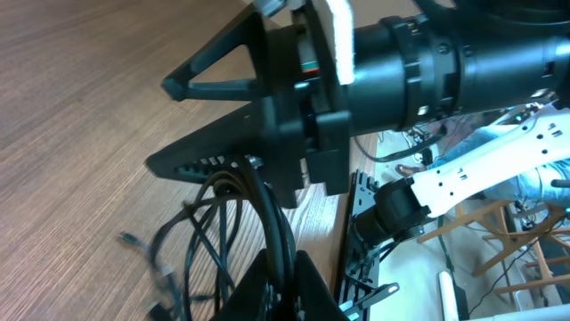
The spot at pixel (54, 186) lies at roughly 36.8cm from the camera.
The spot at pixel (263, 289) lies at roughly 6.6cm from the camera.
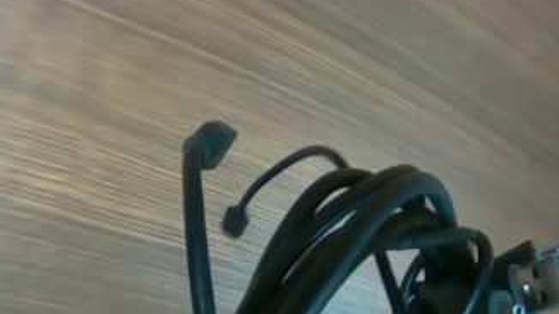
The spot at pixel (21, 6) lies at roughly 26.6cm from the camera.
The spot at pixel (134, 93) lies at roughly 29.5cm from the camera.
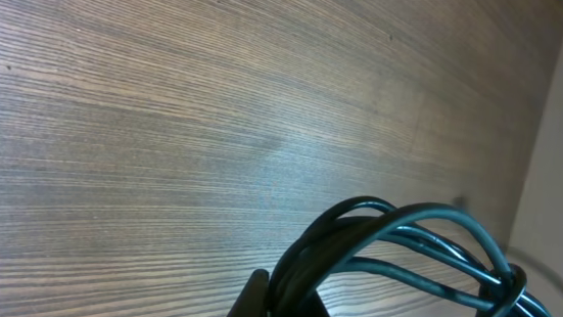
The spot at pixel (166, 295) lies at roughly 30.8cm from the camera.
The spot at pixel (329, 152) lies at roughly 39.8cm from the camera.
